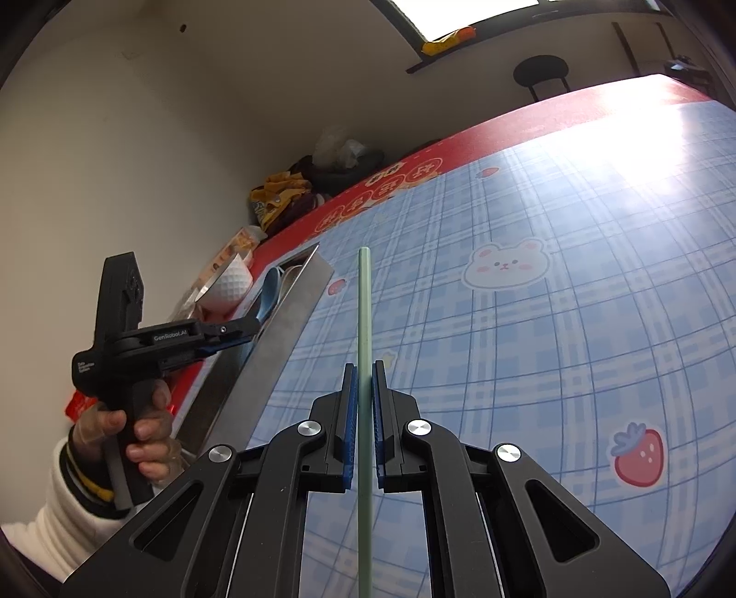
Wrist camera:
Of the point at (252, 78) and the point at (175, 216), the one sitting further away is the point at (252, 78).
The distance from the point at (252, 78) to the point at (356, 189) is 112.8 cm.
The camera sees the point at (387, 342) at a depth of 20.3 cm.
